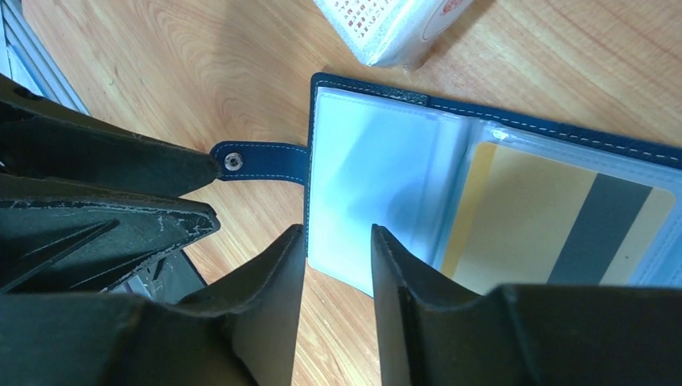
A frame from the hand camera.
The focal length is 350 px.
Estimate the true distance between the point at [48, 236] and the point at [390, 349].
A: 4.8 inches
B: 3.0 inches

A

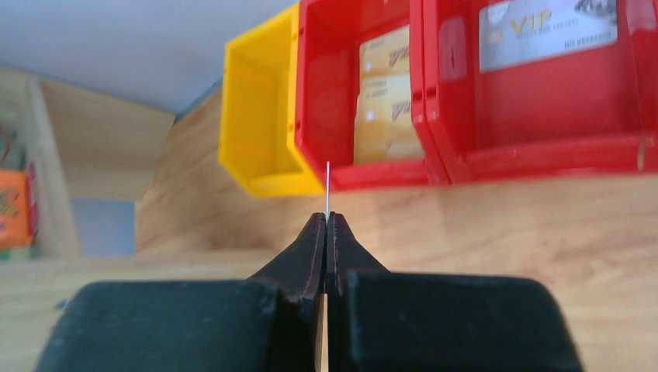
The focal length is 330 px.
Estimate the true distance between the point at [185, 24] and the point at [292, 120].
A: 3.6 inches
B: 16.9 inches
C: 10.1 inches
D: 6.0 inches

C

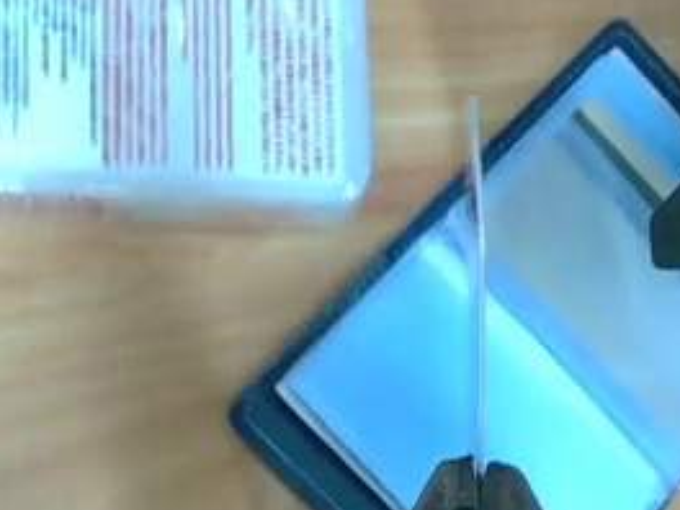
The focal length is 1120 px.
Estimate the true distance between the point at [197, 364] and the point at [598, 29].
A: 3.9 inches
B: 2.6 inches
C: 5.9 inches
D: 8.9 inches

C

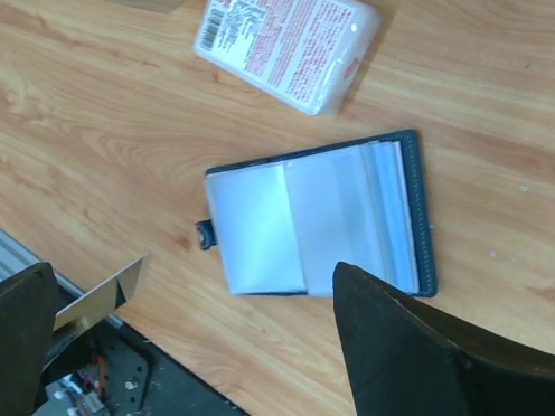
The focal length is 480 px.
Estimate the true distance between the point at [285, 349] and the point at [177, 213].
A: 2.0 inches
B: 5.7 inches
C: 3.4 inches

B

